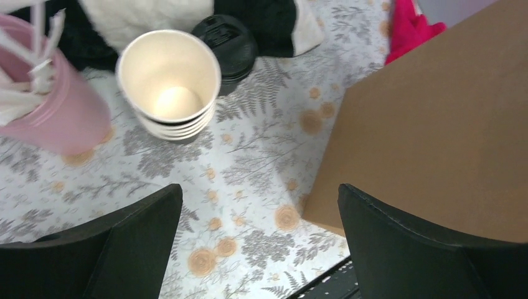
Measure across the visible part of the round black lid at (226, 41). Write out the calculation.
Actual size ≈ 8.4 cm
Edges: (210, 16), (248, 74)
Size in the image = √((248 − 210)² + (74 − 16)²) = 69 px
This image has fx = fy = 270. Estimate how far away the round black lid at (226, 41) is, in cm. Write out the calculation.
Distance = focal length × actual size / size in the image = 270 × 8.4 / 69 = 32.9 cm
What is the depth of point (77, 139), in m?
0.331
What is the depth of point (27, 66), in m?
0.271
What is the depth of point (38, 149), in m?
0.365
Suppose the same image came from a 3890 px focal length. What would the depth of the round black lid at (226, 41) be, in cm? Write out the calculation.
Distance = focal length × actual size / size in the image = 3890 × 8.4 / 69 = 473.6 cm
